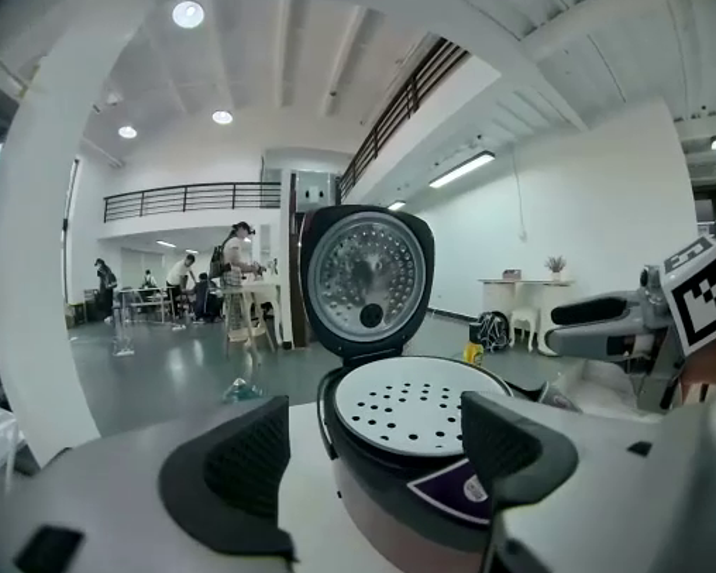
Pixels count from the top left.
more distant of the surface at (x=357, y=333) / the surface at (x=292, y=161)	surface at (x=292, y=161)
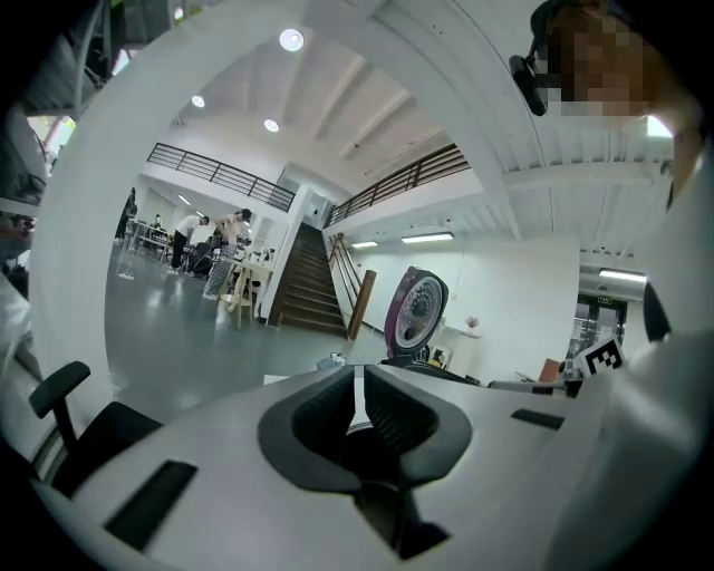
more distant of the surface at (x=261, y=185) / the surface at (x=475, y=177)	surface at (x=261, y=185)
